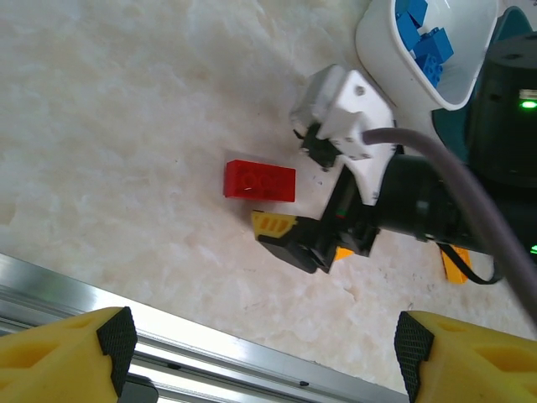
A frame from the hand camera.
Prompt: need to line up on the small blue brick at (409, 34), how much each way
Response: About 17.4 centimetres right and 8.4 centimetres up.

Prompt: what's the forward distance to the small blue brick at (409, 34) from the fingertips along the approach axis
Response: 38.0 centimetres in the pointing direction.

